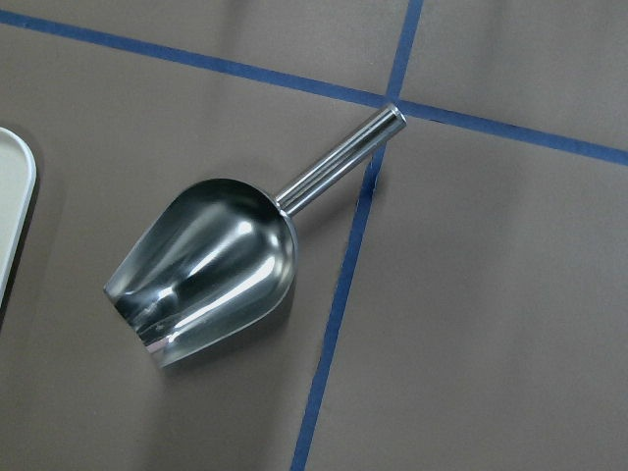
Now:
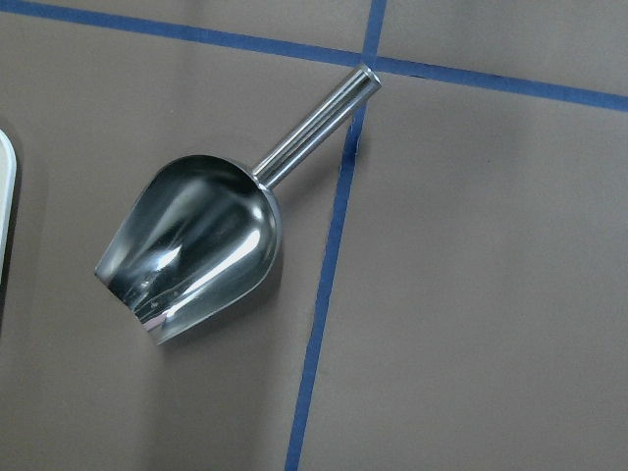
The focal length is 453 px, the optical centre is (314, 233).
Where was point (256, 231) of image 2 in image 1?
[271, 258]
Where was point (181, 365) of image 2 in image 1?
[180, 392]
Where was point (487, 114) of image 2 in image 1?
[502, 161]
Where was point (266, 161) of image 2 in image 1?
[289, 189]
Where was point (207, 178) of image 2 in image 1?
[228, 202]
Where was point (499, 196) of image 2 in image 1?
[512, 241]
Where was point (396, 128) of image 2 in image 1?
[414, 168]
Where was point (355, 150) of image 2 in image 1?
[373, 186]
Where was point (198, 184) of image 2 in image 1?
[218, 208]
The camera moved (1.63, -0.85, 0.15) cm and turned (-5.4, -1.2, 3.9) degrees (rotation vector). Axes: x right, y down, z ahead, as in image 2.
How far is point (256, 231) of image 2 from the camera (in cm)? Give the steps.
Same point in image 1: (271, 258)
Lens distortion: small
With the camera's turn undone = (271, 258) rotated by (5.4, 1.2, -3.9) degrees = (281, 218)
Shift in x = 281 - 256 = 25 px
Pixels from centre = 281 - 314 = -33 px
Depth = (focal length * move right - pixels from centre * move ahead) / shift = (453 * 1.63 - (-33) * 0.15) / 25 = (738.39 - (-4.95)) / 25 = 743.34 / 25 = 29.7 cm
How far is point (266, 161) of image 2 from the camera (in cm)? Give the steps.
Same point in image 1: (289, 189)
Lens distortion: small
With the camera's turn undone = (289, 189) rotated by (5.4, 1.2, -3.9) degrees = (294, 147)
Shift in x = 294 - 266 = 28 px
Pixels from centre = 294 - 314 = -20 px
Depth = (focal length * move right - pixels from centre * move ahead) / shift = (453 * 1.63 - (-20) * 0.15) / 28 = (738.39 - (-3)) / 28 = 741.39 / 28 = 26.5 cm
